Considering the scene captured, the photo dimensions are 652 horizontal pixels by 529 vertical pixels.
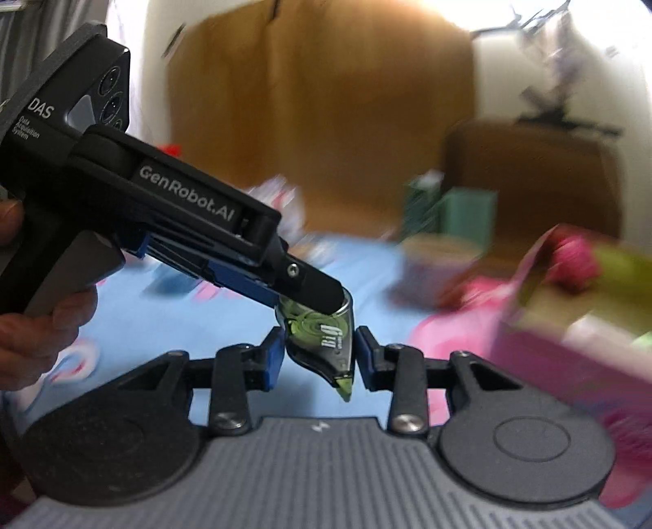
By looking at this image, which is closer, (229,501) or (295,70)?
(229,501)

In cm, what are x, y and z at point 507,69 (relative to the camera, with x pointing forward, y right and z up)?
(37.8, 33.7, 34.1)

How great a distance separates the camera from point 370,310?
29.2 cm

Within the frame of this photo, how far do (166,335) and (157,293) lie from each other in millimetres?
99

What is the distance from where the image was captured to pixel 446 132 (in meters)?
0.472

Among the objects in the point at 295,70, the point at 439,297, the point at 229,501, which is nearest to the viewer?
the point at 229,501

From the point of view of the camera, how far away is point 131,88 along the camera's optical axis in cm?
70.4

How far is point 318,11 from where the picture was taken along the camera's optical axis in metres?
0.467

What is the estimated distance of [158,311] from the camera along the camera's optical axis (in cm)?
29.2

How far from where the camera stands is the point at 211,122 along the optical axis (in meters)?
0.675

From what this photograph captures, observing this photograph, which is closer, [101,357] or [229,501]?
[229,501]

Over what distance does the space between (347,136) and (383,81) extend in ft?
0.430

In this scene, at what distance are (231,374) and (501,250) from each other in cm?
49.9

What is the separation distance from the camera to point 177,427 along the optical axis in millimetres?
51

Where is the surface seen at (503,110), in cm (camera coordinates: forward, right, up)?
(41.4, 32.9, 26.7)

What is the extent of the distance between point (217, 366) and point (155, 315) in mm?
247

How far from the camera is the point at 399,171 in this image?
1.761 ft

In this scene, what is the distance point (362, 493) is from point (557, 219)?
0.554 metres

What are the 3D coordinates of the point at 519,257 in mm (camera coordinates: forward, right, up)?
(423, 335, 8)

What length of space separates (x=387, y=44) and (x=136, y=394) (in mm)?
601

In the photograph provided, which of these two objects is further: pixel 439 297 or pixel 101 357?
pixel 439 297

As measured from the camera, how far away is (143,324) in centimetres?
26.9

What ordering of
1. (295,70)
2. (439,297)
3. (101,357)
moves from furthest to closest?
(295,70) > (439,297) > (101,357)
